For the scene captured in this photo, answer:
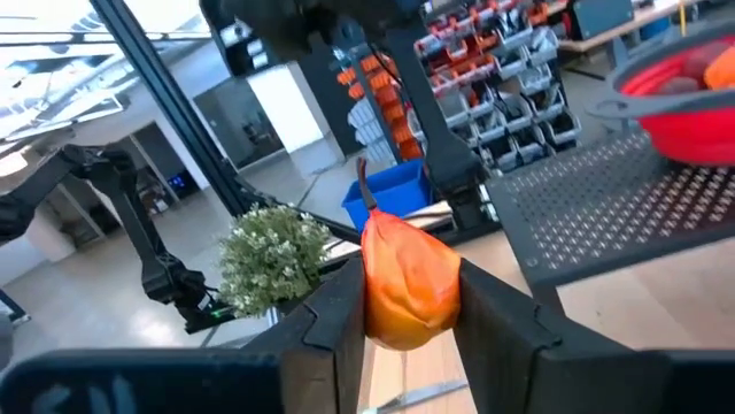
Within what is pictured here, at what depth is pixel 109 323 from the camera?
367.6 centimetres

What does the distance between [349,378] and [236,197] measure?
0.608 metres

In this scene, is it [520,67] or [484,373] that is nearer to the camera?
[484,373]

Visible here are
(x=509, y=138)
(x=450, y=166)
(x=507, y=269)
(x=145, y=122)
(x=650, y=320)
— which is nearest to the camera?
(x=650, y=320)

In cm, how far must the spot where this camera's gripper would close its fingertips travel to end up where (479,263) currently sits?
48.9

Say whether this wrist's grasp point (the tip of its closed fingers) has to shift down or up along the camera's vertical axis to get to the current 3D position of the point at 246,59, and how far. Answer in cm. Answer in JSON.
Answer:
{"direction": "up", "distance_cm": 12.6}

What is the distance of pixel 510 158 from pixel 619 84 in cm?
186.7

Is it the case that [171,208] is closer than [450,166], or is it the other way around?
[450,166]

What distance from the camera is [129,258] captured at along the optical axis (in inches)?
204.33

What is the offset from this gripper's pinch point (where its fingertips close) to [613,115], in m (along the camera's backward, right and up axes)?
(-0.186, 0.186, 0.093)

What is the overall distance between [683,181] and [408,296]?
0.338 meters

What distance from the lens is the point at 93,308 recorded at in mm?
4286

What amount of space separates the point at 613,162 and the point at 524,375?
1.309ft

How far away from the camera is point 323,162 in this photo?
4977mm

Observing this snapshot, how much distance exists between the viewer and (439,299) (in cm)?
9.1

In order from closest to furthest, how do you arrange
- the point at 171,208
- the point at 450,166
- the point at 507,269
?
the point at 507,269 → the point at 450,166 → the point at 171,208

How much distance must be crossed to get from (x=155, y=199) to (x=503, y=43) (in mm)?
4952

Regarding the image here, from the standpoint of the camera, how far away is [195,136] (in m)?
0.606

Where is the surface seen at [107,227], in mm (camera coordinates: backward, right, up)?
(-5125, -3641, -256)

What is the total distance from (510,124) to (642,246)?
195.7cm

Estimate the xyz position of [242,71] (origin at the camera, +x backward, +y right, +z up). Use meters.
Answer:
(-0.267, -0.091, 0.099)

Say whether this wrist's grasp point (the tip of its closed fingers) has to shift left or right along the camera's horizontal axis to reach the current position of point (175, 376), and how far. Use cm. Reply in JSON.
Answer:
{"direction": "left", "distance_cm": 2.9}

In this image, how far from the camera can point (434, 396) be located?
401 millimetres

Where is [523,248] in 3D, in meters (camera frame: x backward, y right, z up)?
(-0.327, 0.136, -0.035)

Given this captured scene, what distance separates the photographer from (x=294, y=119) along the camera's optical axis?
4.988 m

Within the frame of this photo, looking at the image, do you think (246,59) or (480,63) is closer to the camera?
(246,59)

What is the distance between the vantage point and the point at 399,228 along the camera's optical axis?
0.338 ft
